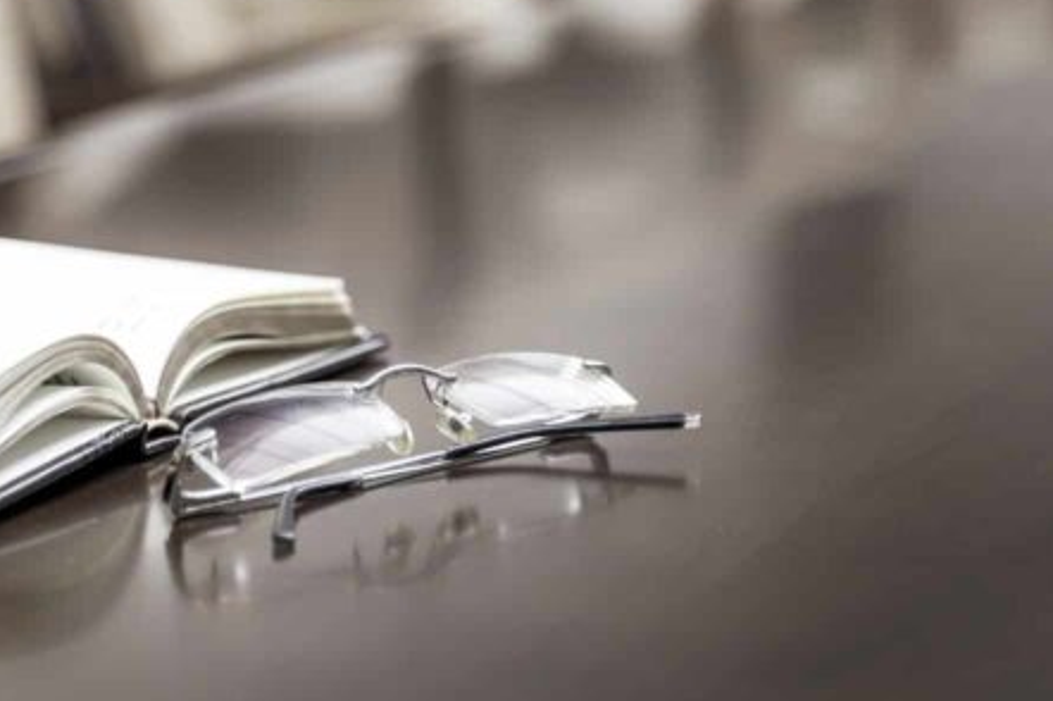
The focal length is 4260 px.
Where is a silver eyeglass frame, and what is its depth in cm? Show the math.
Location: (384, 468)
Edge pixels: (165, 487), (696, 413)
Span in pixels = sqrt((696 - 165)**2 + (487 - 413)**2) = 536 px
Actual span ~ 13.3 cm
Depth = focal length * actual span / span in pixels = 4260 * 13.3 / 536 = 105.7 cm
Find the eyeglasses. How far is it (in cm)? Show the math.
Location: (382, 437)
Edge pixels: (167, 478), (694, 413)
Span in pixels = sqrt((694 - 167)**2 + (478 - 413)**2) = 531 px
Actual span ~ 13.4 cm
Depth = focal length * actual span / span in pixels = 4260 * 13.4 / 531 = 107.5 cm
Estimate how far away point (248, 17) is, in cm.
285.5
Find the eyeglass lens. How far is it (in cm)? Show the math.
Location: (296, 437)
Edge pixels: (184, 454), (408, 423)
Span in pixels = sqrt((408 - 184)**2 + (454 - 423)**2) = 226 px
Actual span ~ 5.7 cm
Depth = focal length * actual span / span in pixels = 4260 * 5.7 / 226 = 107.4 cm
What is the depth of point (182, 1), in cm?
273.9
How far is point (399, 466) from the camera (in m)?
1.068
